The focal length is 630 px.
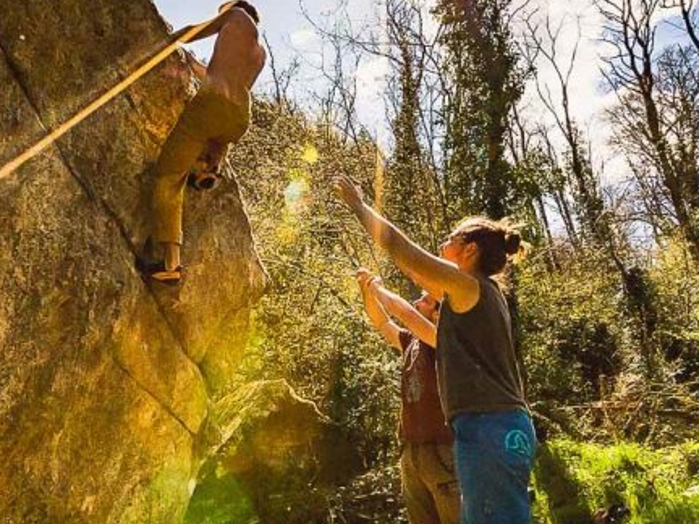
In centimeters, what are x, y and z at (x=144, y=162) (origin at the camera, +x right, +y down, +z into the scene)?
(-150, -73, 441)

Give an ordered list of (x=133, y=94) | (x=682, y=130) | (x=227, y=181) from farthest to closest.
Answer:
(x=682, y=130) → (x=227, y=181) → (x=133, y=94)

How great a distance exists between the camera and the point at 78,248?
148 inches

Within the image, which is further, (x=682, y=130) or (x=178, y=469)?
(x=682, y=130)

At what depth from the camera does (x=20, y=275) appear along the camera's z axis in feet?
11.1

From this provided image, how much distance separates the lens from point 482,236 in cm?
348

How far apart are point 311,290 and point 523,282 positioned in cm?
449

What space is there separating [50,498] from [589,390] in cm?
1195

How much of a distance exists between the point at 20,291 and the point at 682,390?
31.5ft

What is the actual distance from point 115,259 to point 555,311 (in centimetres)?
1265

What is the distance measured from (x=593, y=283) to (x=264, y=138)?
906 cm

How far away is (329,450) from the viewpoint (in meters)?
9.48

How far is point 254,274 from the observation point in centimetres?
560

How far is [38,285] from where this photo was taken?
11.4ft

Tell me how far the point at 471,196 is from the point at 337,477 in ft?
18.8

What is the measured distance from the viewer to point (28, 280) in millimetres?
3430

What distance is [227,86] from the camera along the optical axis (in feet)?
13.6

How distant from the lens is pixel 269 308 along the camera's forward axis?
12.4 meters

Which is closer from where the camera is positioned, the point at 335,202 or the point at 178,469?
the point at 178,469

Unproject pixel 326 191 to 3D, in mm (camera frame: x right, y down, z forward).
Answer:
(-597, -1652, 14616)

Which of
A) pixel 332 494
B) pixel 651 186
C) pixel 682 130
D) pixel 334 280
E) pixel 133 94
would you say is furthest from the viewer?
pixel 651 186

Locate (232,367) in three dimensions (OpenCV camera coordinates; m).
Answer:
(-1.08, 0.96, 5.61)
